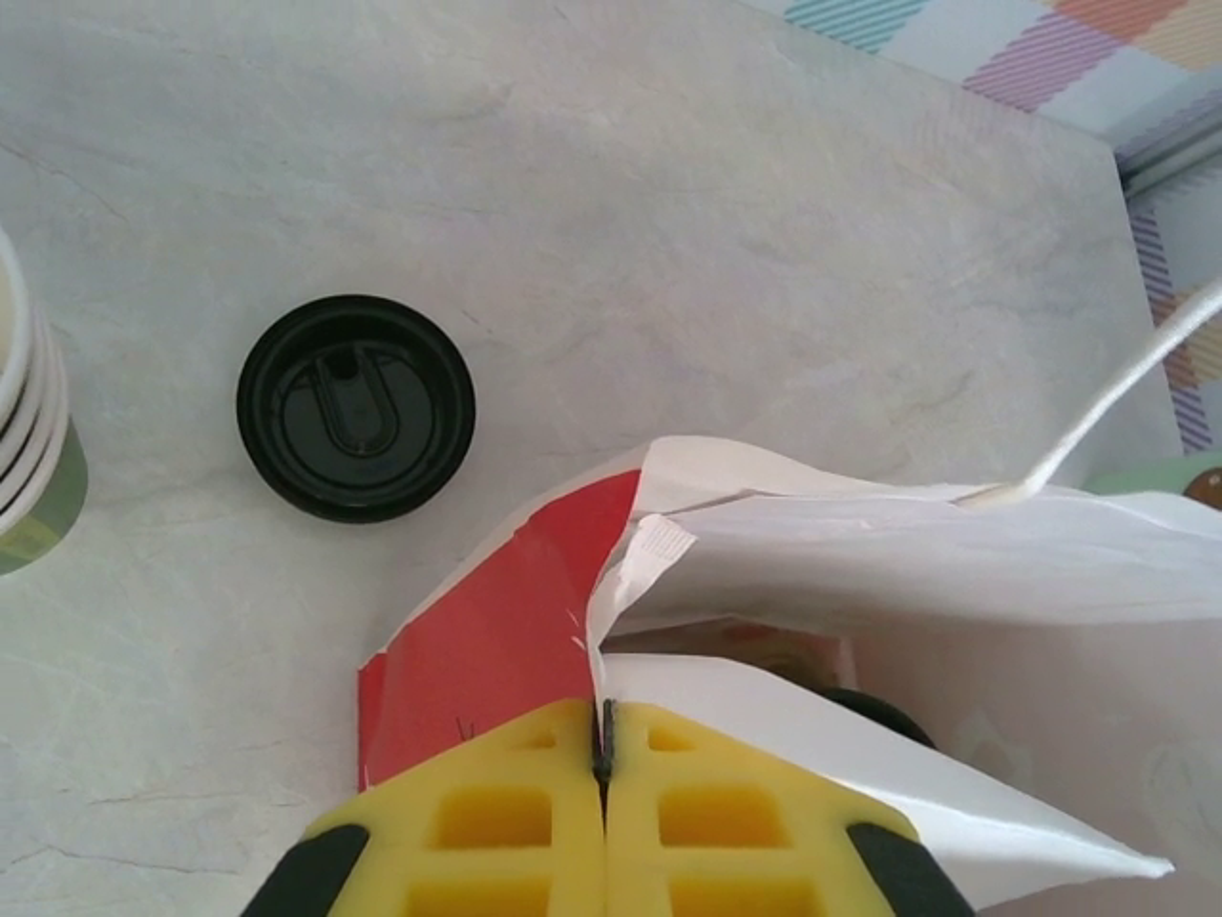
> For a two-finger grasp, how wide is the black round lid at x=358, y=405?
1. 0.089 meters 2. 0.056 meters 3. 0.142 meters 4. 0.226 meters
1
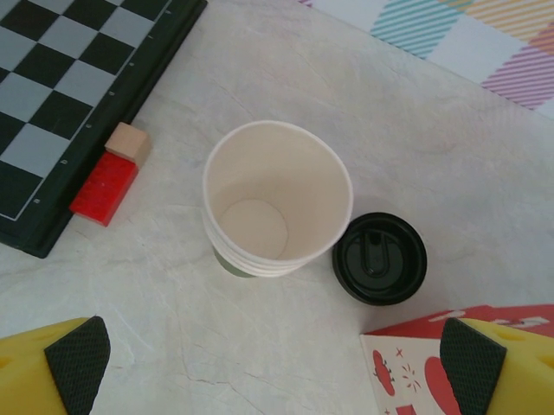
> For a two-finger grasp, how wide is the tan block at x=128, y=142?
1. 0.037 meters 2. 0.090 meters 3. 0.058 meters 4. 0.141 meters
1
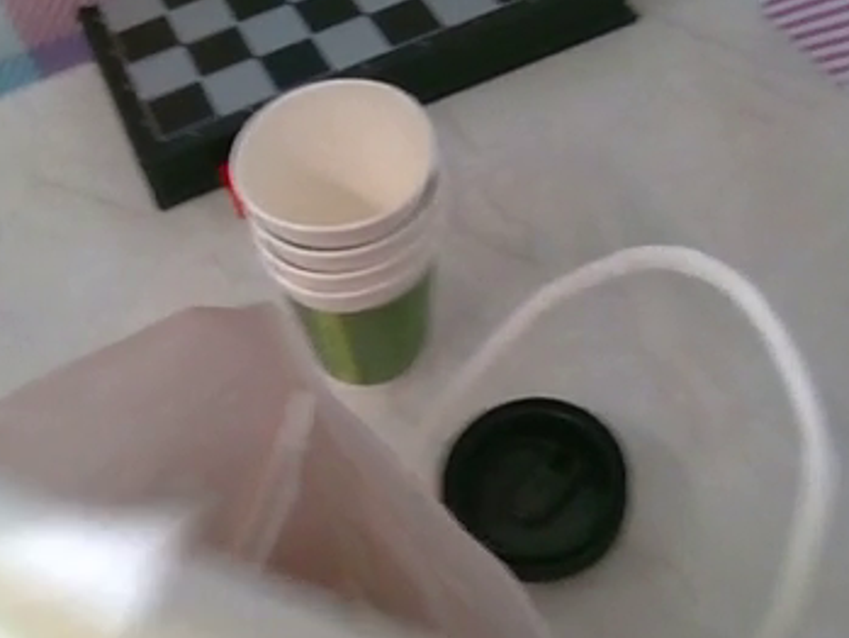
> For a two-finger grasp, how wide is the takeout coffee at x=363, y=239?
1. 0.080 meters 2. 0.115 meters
1
